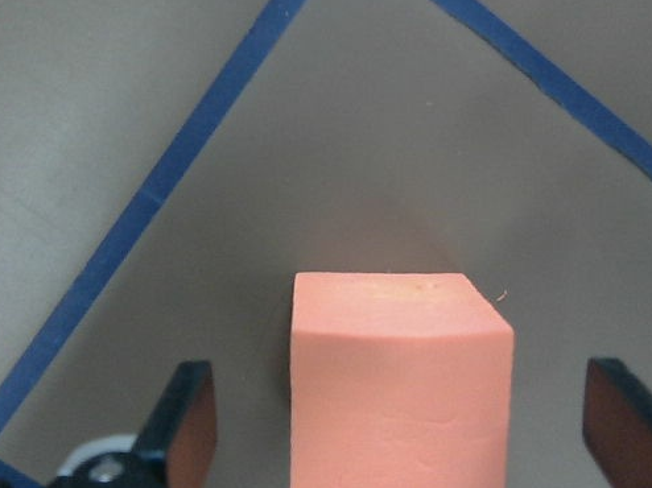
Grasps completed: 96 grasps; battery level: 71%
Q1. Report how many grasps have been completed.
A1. 96 grasps have been completed.

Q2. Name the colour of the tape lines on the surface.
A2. Blue

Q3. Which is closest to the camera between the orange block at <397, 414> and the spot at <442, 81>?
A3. The orange block at <397, 414> is nearer.

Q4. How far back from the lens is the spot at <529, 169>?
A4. 0.22 metres.

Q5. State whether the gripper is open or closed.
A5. The gripper is open.

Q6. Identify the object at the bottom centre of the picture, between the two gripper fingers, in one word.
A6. Block

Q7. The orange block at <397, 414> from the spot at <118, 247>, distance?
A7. They're about 0.12 metres apart.

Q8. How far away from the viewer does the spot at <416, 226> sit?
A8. Around 0.23 metres.

